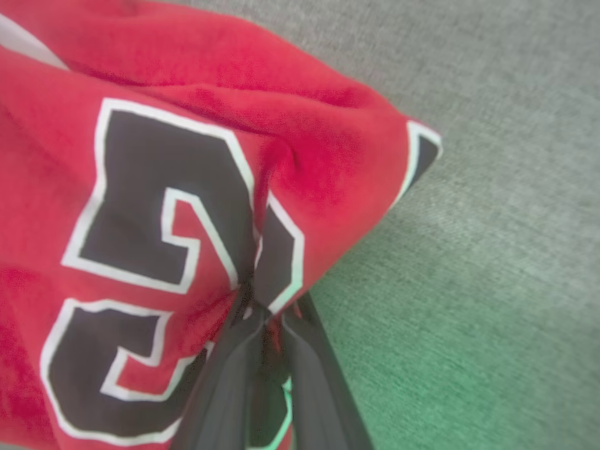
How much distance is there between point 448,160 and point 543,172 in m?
0.024

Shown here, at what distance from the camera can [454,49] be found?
0.289 ft

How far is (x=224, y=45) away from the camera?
83 mm

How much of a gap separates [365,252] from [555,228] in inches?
1.95

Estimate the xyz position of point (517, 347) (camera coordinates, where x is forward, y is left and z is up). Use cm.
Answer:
(8.9, -5.9, -3.4)

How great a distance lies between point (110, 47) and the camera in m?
0.085

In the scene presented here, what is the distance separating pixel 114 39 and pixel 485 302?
0.131 meters

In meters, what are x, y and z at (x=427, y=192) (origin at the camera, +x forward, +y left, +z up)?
(0.089, -0.035, 0.009)

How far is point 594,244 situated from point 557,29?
0.059 metres

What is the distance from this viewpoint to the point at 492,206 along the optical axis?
88mm

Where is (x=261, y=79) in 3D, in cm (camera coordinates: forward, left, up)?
(8.3, 1.0, 4.0)

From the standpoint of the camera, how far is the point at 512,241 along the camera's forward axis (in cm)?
8.8

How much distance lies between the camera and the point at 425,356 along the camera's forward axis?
3.58 inches

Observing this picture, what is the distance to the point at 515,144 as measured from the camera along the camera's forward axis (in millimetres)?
87

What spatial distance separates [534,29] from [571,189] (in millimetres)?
45

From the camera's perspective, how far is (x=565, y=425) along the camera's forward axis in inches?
3.47

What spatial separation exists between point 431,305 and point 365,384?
0.100 feet

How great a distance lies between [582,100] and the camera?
86 mm
